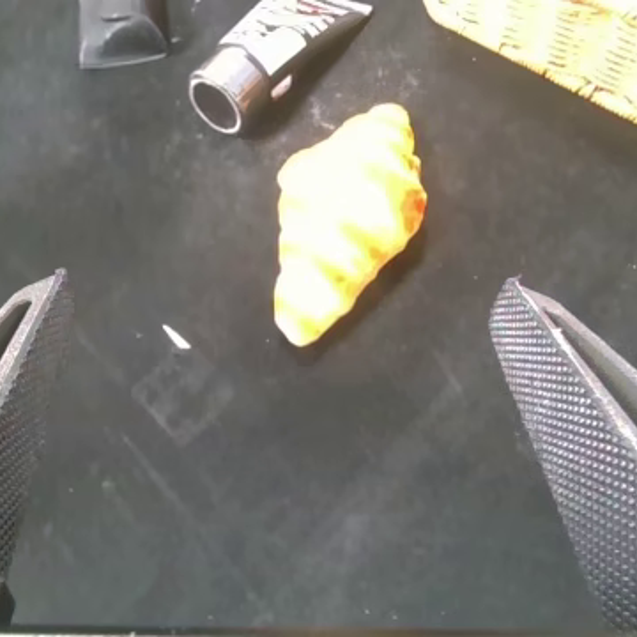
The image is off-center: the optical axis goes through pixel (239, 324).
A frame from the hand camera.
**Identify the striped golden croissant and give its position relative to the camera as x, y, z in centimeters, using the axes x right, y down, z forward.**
6.0, -6.6, 30.6

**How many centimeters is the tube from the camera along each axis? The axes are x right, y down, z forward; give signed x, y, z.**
4.7, -19.3, 37.5

